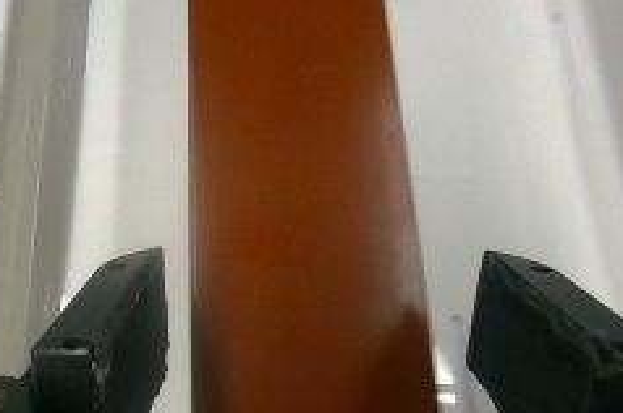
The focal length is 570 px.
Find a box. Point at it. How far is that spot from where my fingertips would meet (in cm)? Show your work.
Where the fingertips would meet: pixel (308, 299), depth ~ 11.2 cm
Box: pixel (299, 215), depth ~ 12.1 cm
Forward = object depth - fingertip depth = 12.1 - 11.2 = 0.9 cm
Right of the fingertips ~ -0.1 cm
Down from the fingertips ~ -1.7 cm
Distance = sqrt(forward**2 + right**2 + down**2) = sqrt(0.9**2 + (-0.1)**2 + (-1.7)**2) = 1.9 cm
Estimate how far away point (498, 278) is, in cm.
8.9
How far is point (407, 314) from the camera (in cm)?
11.6
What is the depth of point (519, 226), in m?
0.188
